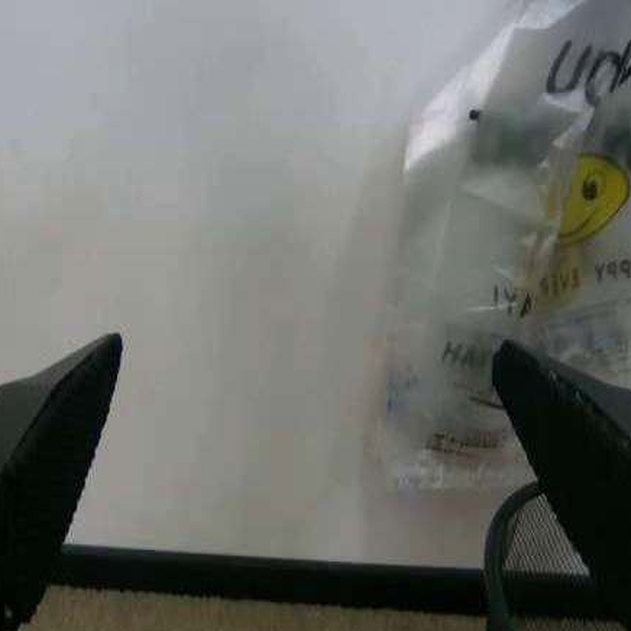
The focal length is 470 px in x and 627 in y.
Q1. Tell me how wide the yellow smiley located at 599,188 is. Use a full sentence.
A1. The yellow smiley located at 599,188 is approximately 0.047 m in width.

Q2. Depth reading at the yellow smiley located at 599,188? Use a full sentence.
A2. The camera is separated from the yellow smiley located at 599,188 by 0.420 m.

